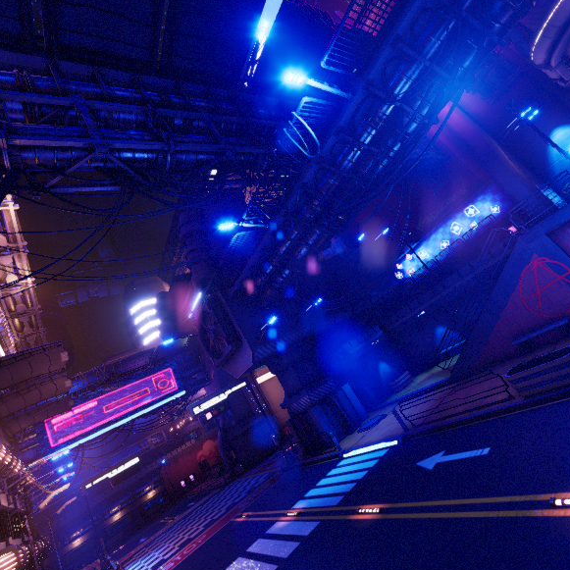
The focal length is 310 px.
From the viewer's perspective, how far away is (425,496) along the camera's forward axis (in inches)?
367

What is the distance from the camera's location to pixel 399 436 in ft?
49.5

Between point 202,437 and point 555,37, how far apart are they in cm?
6427

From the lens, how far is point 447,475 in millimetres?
9722

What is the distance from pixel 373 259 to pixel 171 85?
25.9 meters

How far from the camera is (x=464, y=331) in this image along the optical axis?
953 inches

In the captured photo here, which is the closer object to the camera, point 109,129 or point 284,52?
point 109,129

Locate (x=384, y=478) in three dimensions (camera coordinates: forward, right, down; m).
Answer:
(12.21, 3.74, 7.31)

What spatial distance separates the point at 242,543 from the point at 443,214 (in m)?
29.4

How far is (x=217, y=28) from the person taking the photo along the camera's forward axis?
13837mm

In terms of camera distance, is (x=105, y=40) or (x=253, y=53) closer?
(x=105, y=40)

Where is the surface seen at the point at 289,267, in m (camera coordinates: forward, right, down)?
(20.38, 0.29, -1.18)

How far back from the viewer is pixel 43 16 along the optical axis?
34.4ft

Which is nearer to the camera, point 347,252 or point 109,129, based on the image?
point 109,129

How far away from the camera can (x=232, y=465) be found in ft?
127

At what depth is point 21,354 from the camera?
15.7 meters

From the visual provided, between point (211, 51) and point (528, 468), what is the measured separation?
63.2ft

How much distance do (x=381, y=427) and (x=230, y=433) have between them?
2634 centimetres

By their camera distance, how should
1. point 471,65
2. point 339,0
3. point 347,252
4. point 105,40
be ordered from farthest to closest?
point 339,0
point 347,252
point 105,40
point 471,65

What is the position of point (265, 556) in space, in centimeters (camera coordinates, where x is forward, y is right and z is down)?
(1182, -74, 1001)

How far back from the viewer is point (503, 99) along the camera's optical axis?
29261 mm

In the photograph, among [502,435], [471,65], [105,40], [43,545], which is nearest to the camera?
[502,435]

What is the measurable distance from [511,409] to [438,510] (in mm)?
5003
